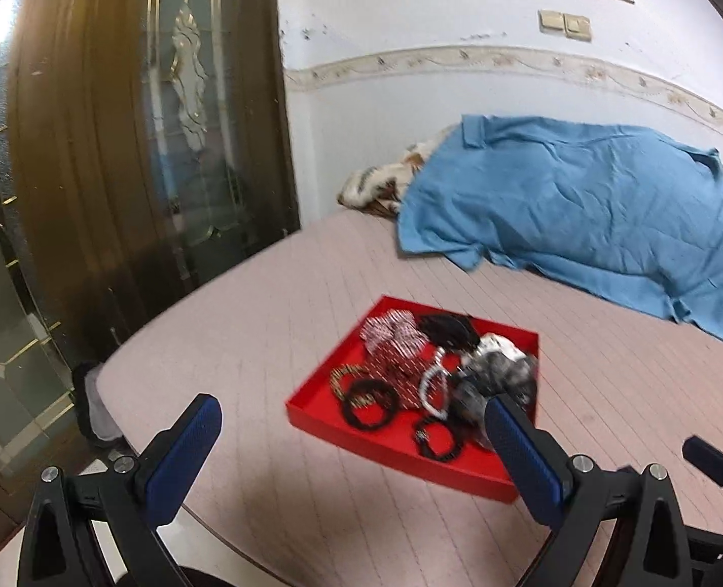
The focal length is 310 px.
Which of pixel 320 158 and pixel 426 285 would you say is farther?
pixel 320 158

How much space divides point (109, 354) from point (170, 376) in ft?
1.83

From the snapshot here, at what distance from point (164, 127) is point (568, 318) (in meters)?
1.11

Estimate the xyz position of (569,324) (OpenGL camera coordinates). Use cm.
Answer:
(34.7, -4.9, -43.5)

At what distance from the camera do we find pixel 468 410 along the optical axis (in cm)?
25.9

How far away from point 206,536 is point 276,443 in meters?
0.13

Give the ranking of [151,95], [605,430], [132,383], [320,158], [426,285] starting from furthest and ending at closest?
[320,158], [151,95], [426,285], [132,383], [605,430]

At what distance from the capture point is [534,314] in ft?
1.53

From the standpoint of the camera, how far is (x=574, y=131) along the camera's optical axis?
0.67 meters

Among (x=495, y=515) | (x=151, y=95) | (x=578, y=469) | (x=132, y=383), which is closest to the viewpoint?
(x=578, y=469)

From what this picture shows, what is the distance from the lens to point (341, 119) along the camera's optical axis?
107.5cm

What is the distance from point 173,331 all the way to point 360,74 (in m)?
1.05

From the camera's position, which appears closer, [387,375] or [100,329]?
[387,375]

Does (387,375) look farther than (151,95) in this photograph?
No

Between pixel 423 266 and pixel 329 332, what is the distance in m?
0.27

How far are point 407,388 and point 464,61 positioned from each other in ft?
3.27

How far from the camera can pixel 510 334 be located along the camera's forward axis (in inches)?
15.34

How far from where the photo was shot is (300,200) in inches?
49.49

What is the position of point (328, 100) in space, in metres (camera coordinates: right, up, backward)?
(-0.126, 0.768, -1.058)

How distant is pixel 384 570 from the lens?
0.17m

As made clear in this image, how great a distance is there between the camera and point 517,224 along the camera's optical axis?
1.959 feet

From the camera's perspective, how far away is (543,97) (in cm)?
69.0

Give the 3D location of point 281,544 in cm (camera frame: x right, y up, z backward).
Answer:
(-6.7, -21.1, -19.3)
